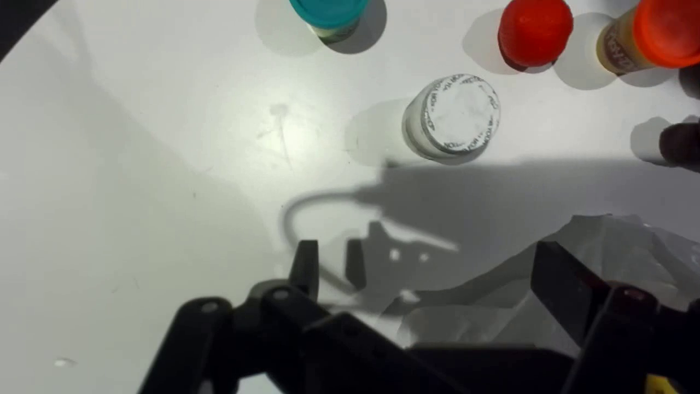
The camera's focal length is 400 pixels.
Note to self: check how much farther pixel [286, 198] is from the camera than pixel [438, 108].
A. 3.6 inches B. 5.1 inches
A. 3.6 inches
how far away is pixel [370, 220] from the camera in this shot
A. 5.5 inches B. 2.6 inches C. 11.8 inches D. 1.2 inches
C. 11.8 inches
does pixel [596, 104] exceed 4.7 inches in distance from the camera
A. No B. Yes
B. Yes
How much distance separates the camera from pixel [483, 36]?
A. 23.5 inches B. 11.3 inches
B. 11.3 inches
How far is pixel [34, 62] from me, looking through this camera?
A. 5.3 inches B. 11.6 inches
B. 11.6 inches
